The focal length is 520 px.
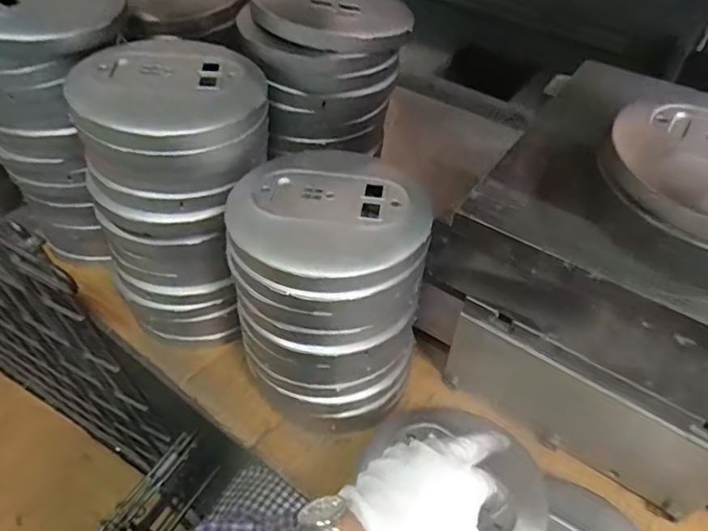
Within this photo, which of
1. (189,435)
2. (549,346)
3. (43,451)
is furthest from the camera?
(43,451)

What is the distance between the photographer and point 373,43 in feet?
1.33

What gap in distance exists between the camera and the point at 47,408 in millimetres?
1120

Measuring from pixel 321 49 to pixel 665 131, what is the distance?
0.796 ft

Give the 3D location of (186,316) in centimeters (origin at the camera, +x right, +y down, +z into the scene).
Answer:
(-15.0, 4.5, 47.0)

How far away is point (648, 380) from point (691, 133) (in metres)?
0.16

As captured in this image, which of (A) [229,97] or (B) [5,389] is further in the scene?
(B) [5,389]

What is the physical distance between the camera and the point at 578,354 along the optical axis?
0.37 metres

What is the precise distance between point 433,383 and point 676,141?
0.900 ft

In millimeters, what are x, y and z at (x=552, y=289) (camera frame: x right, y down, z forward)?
(130, 16, 343)

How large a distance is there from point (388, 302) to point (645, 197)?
17.0cm

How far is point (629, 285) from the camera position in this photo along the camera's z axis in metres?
0.31

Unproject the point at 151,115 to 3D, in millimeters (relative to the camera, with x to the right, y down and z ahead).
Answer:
(-136, -101, 352)

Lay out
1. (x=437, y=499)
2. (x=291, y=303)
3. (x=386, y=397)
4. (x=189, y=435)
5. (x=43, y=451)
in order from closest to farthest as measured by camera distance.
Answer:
1. (x=437, y=499)
2. (x=291, y=303)
3. (x=386, y=397)
4. (x=189, y=435)
5. (x=43, y=451)

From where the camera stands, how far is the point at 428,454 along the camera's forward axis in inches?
12.56

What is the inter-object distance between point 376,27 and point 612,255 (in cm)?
23.5

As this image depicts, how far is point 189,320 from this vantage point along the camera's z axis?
474mm

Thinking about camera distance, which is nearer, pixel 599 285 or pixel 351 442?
pixel 599 285

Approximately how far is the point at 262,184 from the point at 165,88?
96 mm

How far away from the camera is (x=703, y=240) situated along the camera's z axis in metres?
0.30

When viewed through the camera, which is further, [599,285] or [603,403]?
[603,403]

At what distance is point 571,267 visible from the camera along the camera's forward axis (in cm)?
32.0

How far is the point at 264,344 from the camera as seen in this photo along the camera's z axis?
377 millimetres
